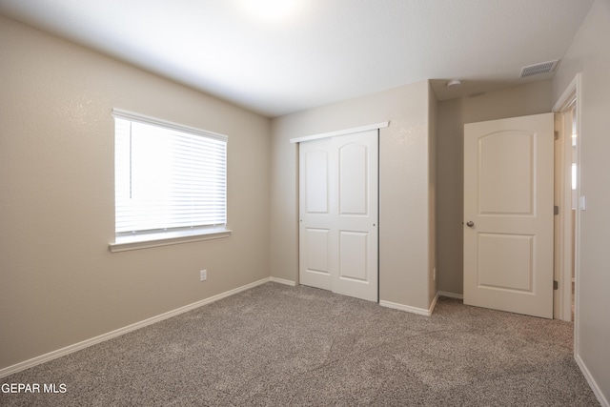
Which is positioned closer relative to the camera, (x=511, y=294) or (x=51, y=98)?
(x=51, y=98)

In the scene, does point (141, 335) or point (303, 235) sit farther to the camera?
point (303, 235)

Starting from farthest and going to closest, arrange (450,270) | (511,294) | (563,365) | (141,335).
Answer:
(450,270)
(511,294)
(141,335)
(563,365)

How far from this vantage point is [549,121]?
8.62ft

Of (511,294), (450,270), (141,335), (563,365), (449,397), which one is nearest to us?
(449,397)

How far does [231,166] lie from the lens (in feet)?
11.3

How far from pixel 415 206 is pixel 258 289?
90.1 inches

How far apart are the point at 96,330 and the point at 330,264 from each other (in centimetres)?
247

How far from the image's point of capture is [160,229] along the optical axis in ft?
8.96

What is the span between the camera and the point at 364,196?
320cm

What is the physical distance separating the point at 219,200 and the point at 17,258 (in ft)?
5.95

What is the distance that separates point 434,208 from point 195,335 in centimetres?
282

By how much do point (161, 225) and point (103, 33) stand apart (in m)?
1.69

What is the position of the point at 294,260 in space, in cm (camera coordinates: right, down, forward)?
(-16, 82, 379)

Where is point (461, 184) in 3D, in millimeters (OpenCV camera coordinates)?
(1916, -233, 3217)

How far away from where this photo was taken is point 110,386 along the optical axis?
5.54ft

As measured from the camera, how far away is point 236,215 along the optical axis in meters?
3.52

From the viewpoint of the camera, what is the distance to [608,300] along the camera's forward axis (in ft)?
4.78

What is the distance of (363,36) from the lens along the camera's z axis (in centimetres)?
202

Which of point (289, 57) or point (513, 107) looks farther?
point (513, 107)

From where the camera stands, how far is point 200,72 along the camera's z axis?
2.59 m

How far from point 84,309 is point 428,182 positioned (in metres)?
3.32

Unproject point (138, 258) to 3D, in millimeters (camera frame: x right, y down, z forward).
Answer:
(-1574, 523, 2490)
